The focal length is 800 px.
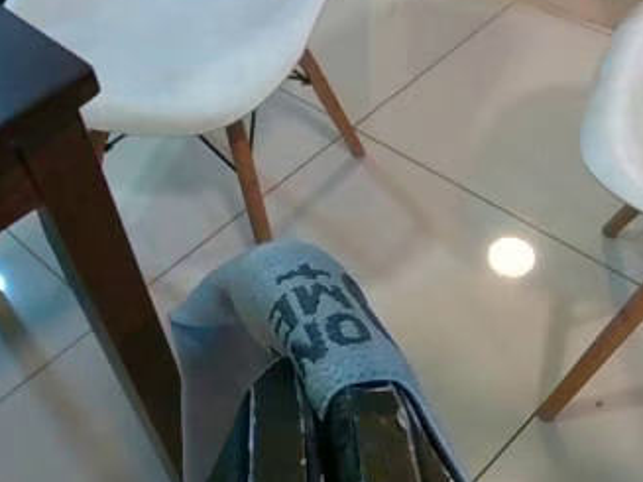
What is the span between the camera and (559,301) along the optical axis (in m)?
1.140

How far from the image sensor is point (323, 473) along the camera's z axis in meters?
0.081

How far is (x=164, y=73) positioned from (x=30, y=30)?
475mm

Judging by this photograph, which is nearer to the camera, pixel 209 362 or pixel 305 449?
pixel 305 449

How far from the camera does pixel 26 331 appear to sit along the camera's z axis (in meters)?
1.174

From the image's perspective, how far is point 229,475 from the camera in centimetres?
7.8

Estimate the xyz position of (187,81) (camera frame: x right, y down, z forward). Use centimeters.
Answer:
(-15.1, -17.9, 91.5)

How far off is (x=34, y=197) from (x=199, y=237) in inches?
31.04

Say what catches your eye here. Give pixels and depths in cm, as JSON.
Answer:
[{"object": "grey cloth", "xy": [305, 321], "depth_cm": 9.9}]

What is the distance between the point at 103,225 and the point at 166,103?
0.421m

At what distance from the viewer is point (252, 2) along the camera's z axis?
98.5 centimetres

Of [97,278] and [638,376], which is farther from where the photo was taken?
[638,376]

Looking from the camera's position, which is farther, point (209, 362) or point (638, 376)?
point (638, 376)

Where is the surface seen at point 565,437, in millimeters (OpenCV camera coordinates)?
(306, 248, 1010)

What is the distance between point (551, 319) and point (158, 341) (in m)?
0.682

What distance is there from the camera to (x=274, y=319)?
10.3 centimetres

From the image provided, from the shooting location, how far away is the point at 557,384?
105.7 centimetres

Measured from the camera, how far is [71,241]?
1.638 ft
